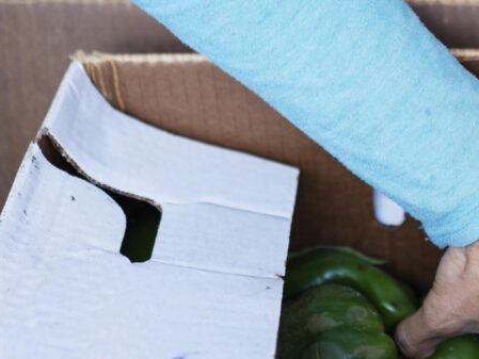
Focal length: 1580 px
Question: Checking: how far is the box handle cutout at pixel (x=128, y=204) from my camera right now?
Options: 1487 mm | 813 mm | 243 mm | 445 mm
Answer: 813 mm

